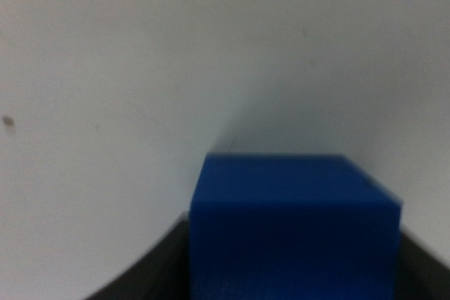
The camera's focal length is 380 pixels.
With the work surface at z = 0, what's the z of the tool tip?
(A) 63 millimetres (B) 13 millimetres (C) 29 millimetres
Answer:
C
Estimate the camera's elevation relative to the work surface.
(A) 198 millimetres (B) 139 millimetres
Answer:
B
